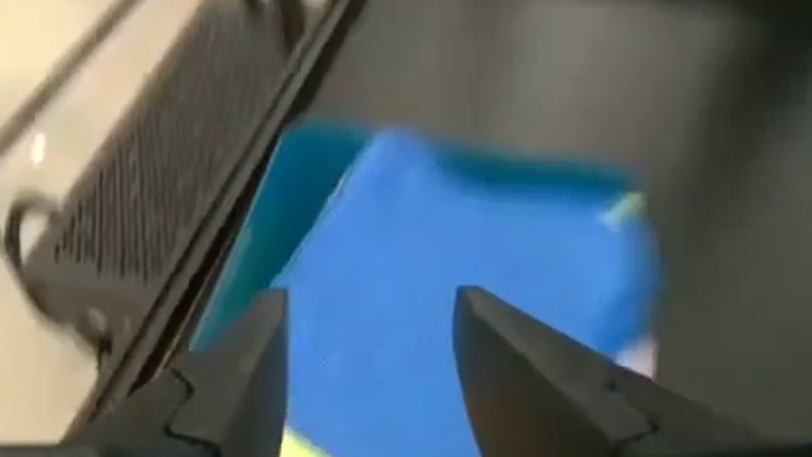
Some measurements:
**left or right of the gripper, the blue cloth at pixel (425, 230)?**
right

**If I'm looking through this camera, how far away is the blue cloth? I need it in inches. A rough figure will do.**
about 11 inches

